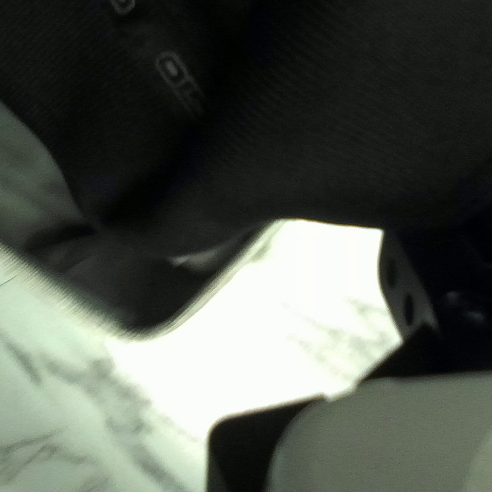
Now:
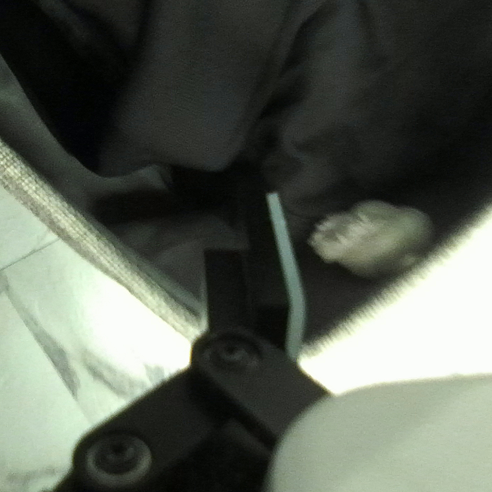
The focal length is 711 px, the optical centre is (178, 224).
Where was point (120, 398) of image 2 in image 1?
[70, 385]
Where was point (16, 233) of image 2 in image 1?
out of view
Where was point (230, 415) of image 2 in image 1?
on the gripper
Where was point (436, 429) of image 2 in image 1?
on the gripper
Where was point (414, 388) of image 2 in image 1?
on the gripper
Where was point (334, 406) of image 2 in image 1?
on the gripper
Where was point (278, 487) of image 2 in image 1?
on the gripper
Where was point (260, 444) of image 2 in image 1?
on the gripper
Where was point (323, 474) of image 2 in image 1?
on the gripper
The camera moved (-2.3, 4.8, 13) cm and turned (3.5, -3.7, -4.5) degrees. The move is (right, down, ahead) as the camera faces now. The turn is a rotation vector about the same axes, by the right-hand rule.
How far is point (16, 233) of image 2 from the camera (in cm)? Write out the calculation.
Same point in image 1: out of view, so can't triangulate
Depth by eye ≈ 34.4 cm
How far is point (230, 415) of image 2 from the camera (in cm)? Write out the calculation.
Same point in image 1: it moves with the camera, so can't triangulate
Depth by eye ≈ 9.5 cm
